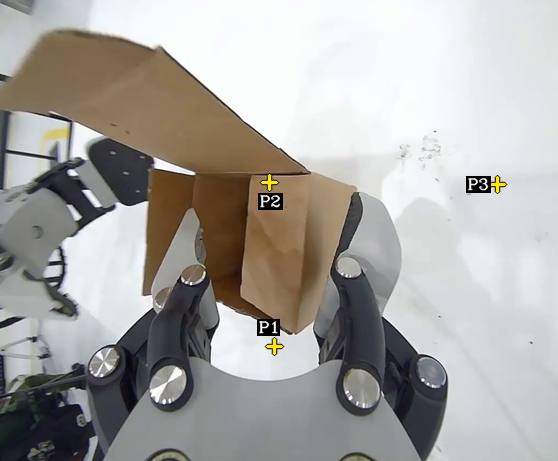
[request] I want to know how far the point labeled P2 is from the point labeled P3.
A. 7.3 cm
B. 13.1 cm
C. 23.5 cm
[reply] B. 13.1 cm
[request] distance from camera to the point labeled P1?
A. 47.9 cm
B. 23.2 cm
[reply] B. 23.2 cm
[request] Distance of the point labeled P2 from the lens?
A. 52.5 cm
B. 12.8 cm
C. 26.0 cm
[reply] B. 12.8 cm
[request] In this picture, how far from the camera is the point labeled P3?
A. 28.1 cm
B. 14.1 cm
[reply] B. 14.1 cm
